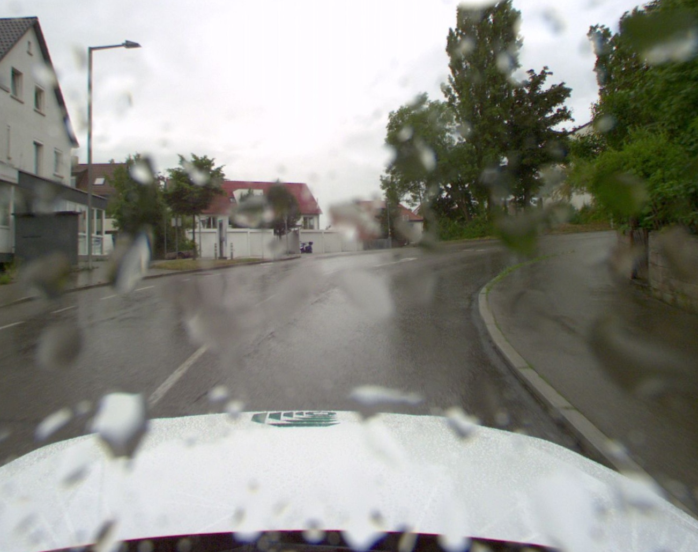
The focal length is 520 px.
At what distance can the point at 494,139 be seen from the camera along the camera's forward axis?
1636 inches

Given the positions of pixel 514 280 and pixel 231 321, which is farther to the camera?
pixel 514 280

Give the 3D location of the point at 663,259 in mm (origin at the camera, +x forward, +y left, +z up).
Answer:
(8742, -4791, 299)

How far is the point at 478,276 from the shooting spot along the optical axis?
14046mm

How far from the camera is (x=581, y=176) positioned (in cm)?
1435

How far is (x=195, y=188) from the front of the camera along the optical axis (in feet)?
67.7

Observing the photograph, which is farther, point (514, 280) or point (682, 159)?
point (514, 280)

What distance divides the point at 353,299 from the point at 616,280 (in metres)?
5.17

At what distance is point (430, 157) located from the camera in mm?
42836

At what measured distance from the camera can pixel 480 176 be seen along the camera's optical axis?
42.3 m

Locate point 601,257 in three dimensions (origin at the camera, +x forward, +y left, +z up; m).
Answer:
(16.04, -7.13, 0.60)

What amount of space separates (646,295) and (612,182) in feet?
9.38

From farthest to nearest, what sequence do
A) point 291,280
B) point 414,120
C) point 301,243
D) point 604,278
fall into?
point 301,243 → point 414,120 → point 291,280 → point 604,278

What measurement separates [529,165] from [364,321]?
3953 centimetres

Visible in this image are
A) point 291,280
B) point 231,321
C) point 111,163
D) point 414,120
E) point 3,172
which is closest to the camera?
point 231,321

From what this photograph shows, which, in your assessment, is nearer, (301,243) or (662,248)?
(662,248)

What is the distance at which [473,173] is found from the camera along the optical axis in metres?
40.0

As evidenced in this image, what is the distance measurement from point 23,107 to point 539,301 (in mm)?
22800

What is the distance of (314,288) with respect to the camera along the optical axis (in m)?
12.3

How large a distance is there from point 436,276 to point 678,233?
656 cm

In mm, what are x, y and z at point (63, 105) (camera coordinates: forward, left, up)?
(23986, 14496, 8404)

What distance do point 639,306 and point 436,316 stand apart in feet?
9.57

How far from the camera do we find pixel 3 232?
16.7 metres
